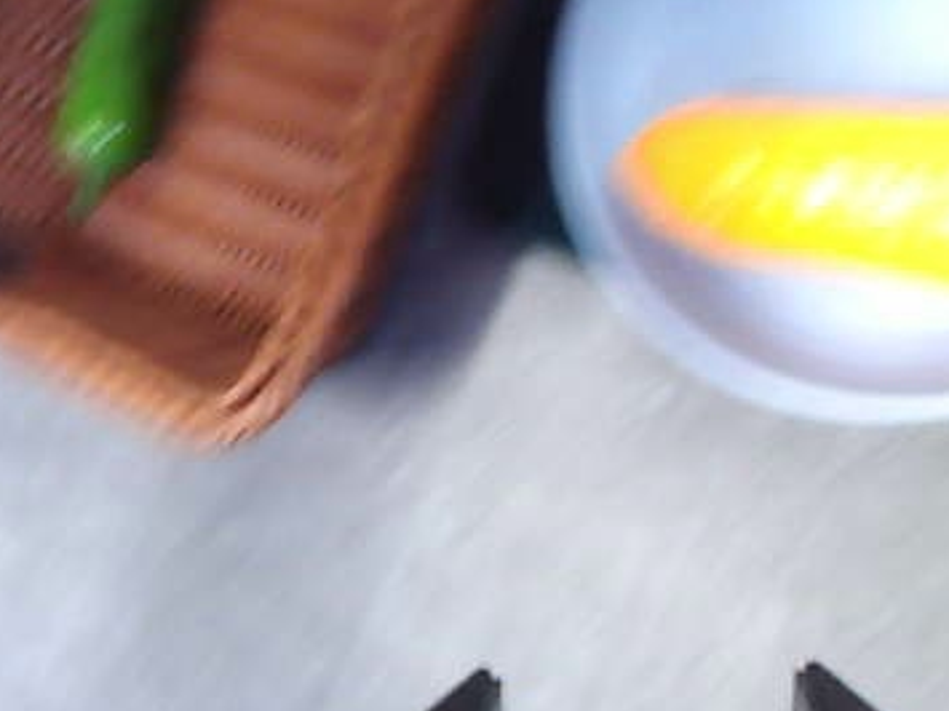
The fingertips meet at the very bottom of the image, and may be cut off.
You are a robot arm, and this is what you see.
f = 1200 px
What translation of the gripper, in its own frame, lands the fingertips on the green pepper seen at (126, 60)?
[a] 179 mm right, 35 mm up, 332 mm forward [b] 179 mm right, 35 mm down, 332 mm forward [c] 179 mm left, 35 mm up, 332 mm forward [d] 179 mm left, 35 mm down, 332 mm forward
c

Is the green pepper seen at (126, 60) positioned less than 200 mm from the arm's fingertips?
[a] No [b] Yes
a

